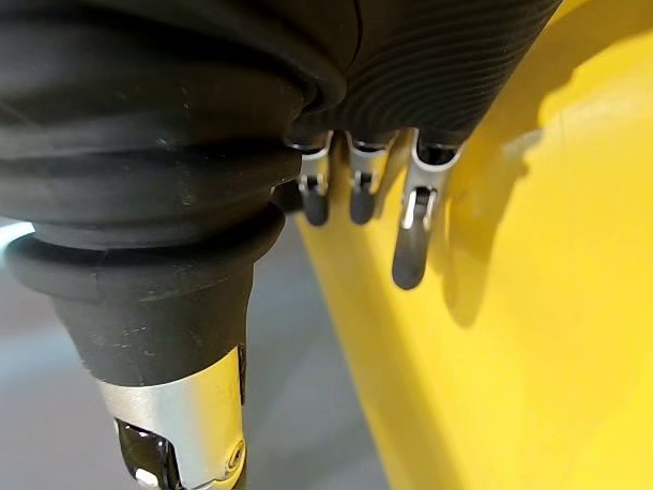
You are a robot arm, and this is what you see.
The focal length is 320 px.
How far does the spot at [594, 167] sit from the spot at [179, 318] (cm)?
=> 12.2 cm
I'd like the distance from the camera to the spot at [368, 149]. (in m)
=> 0.142 m
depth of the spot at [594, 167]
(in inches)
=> 3.9 in
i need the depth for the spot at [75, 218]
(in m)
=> 0.049 m
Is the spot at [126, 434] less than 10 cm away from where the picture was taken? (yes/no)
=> yes
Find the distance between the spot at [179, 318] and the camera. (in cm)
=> 6.3 cm
